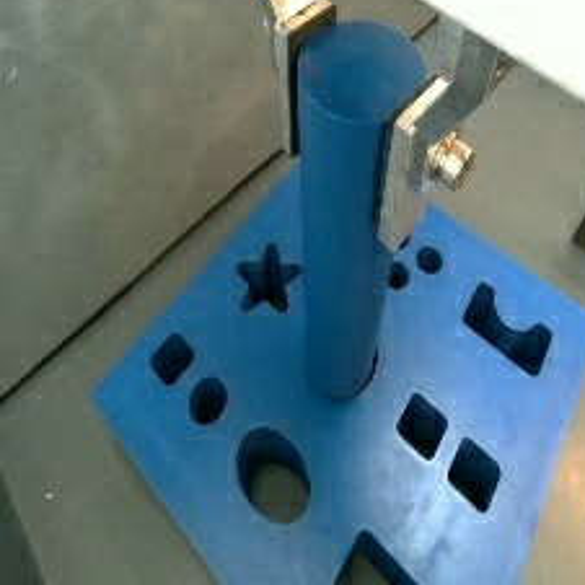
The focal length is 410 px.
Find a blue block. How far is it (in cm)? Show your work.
Position in the image: (441, 472)
Endpoints: (143, 336), (552, 468)
Apparent span = √((552 - 143)² + (468 - 336)²) = 430 px
True span ≈ 24.5 cm
Depth = focal length · true span / apparent span = 410 · 24.5 / 430 = 23.4 cm
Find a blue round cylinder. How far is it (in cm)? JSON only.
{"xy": [353, 76], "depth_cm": 12.4}
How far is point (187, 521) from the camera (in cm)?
20.5
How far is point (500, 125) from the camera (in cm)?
42.7
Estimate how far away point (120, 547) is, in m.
0.24
